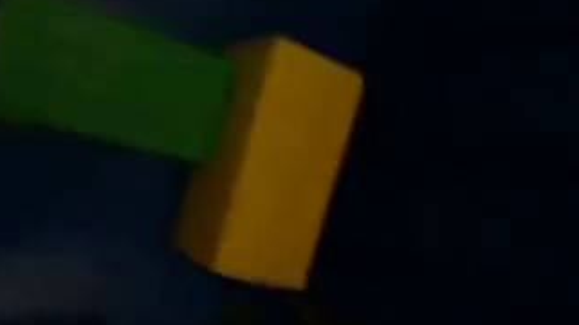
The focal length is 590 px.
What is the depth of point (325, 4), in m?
0.16
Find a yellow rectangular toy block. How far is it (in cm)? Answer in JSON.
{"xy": [260, 190], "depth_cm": 14.3}
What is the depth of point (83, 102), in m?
0.13
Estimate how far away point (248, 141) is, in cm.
14.0
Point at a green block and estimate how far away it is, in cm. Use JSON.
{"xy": [91, 78], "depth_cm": 12.9}
